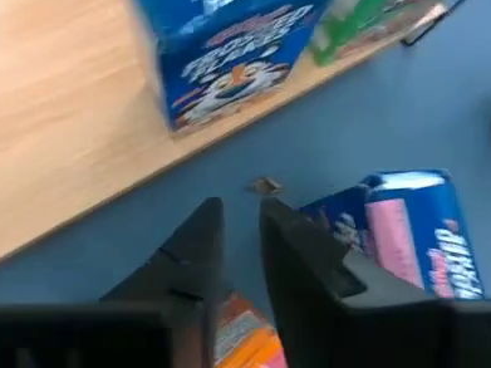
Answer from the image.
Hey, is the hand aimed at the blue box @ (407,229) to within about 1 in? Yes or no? no
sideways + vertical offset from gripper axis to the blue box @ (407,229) right by 2.5 in, down by 1.0 in
